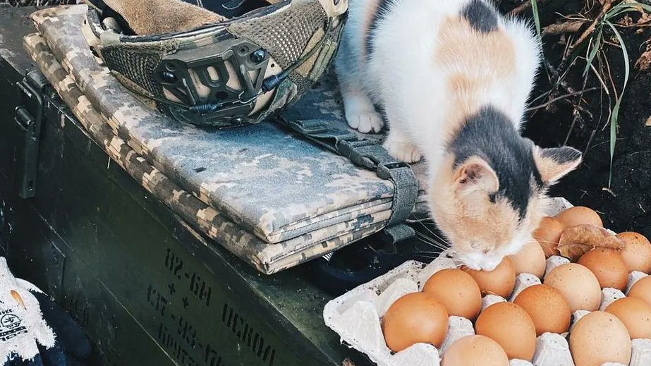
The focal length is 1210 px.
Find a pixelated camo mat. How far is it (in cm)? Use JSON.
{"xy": [221, 167], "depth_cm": 94.9}
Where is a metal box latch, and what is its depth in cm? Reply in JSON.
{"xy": [29, 132], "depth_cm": 114.2}
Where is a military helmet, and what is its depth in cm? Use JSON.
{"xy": [245, 39], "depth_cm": 92.6}
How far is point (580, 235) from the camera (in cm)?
96.4
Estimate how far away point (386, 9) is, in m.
1.139
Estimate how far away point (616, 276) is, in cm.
93.3
